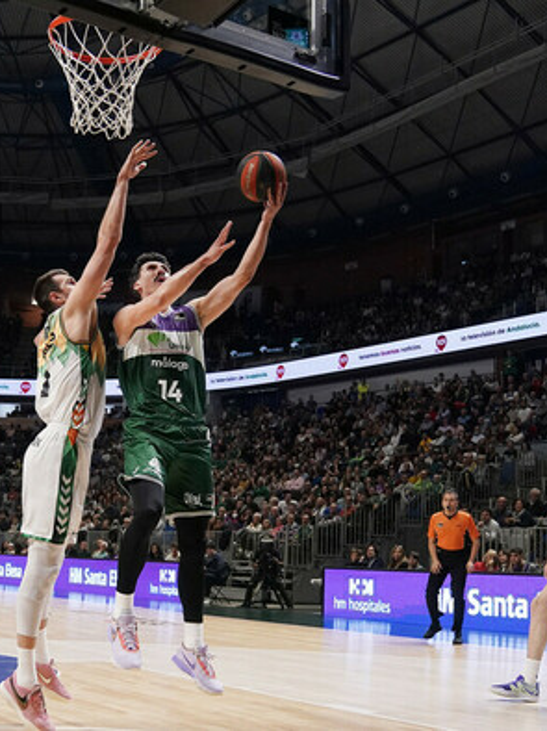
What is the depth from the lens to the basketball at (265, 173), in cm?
598.8
